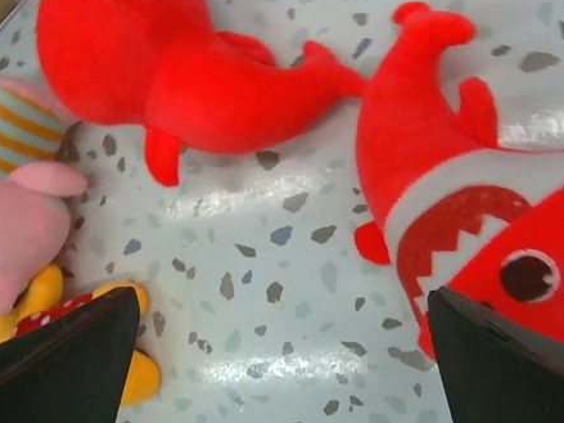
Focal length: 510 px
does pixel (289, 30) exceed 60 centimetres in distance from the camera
No
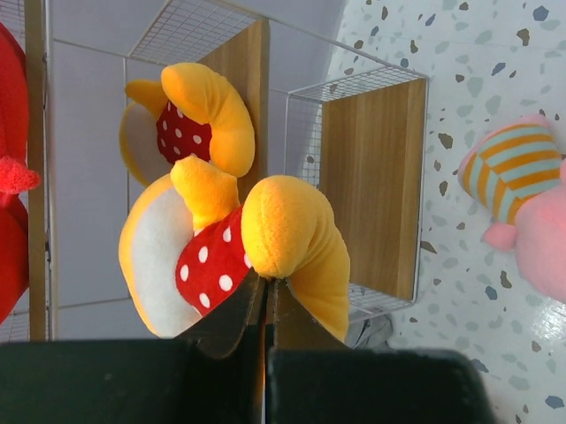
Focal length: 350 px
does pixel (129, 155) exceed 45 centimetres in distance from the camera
No
